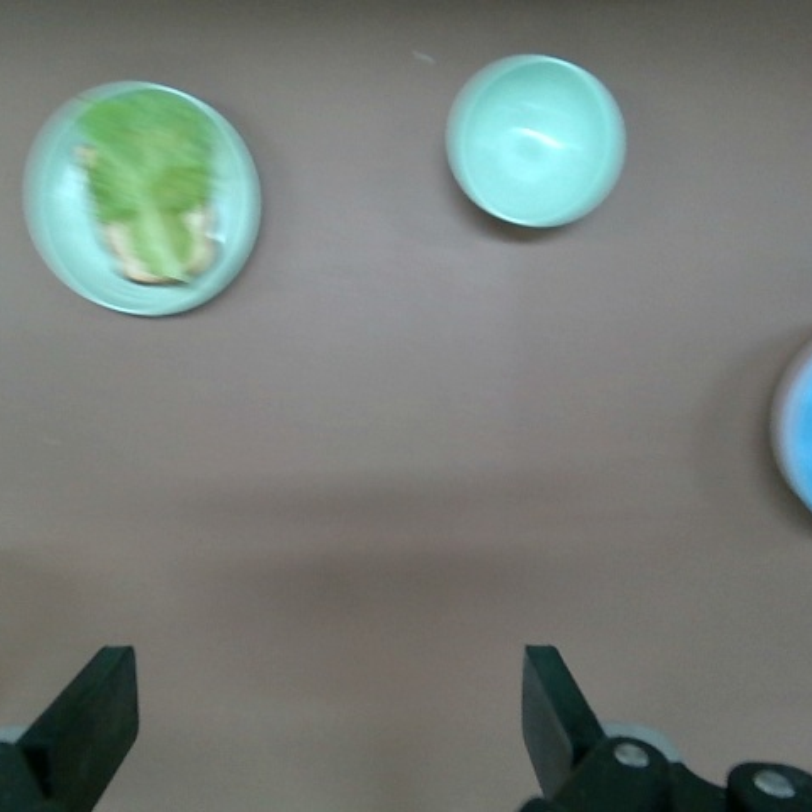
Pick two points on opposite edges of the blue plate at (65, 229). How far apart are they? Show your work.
True size ≈ 22.3 cm
Opposite edges: (28, 166), (256, 231)
Apparent size = √((256 - 28)² + (231 - 166)²) = 237 px
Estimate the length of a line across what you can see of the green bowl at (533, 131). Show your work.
True size ≈ 13.7 cm
Opposite edges: (536, 54), (536, 225)
Apparent size = 225 - 54 = 171 px
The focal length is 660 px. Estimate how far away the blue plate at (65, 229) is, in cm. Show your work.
Depth = focal length · true size / apparent size = 660 · 22.3 / 237 = 62.1 cm
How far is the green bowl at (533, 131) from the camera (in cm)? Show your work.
Depth = focal length · true size / apparent size = 660 · 13.7 / 171 = 52.9 cm
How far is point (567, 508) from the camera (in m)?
0.613
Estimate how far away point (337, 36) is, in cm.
58.0
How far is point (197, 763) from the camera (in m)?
0.652
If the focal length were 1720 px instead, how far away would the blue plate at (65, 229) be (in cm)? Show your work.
Depth = focal length · true size / apparent size = 1720 · 22.3 / 237 = 161.8 cm
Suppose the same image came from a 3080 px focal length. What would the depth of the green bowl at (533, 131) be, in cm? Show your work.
Depth = focal length · true size / apparent size = 3080 · 13.7 / 171 = 246.8 cm
